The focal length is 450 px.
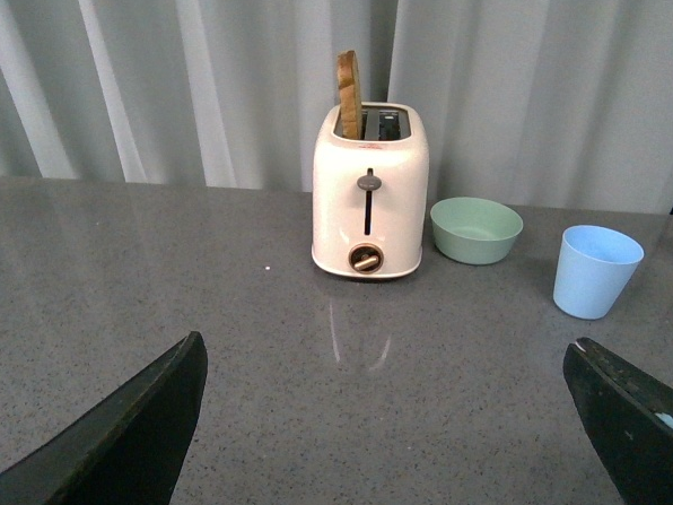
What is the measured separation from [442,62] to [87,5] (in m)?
0.503

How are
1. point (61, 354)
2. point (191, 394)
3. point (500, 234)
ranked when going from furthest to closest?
point (500, 234) > point (61, 354) > point (191, 394)

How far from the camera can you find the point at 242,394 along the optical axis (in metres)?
0.395

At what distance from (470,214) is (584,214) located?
0.221m

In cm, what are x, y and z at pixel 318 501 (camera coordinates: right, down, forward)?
(-1.2, 17.4, 31.2)

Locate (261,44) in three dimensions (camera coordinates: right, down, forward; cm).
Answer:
(-11.2, -31.1, 67.6)

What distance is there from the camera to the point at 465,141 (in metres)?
0.701

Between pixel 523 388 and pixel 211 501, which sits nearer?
pixel 211 501

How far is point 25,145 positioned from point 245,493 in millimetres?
792

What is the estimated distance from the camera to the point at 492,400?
39.0 cm

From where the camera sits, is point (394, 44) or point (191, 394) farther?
point (394, 44)

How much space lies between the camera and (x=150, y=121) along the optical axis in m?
0.746

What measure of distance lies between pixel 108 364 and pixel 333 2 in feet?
1.683

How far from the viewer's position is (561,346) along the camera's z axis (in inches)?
17.79

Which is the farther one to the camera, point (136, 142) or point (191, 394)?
point (136, 142)

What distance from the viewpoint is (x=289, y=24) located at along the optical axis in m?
0.646

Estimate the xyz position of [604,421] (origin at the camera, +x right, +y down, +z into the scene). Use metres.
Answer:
(0.052, 0.033, 0.086)

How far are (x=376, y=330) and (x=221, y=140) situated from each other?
434 mm

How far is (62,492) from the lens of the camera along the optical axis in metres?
0.058

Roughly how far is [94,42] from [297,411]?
611 mm

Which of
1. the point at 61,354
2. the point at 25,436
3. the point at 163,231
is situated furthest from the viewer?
the point at 163,231

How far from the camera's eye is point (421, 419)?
0.373m

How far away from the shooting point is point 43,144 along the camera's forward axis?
2.584ft
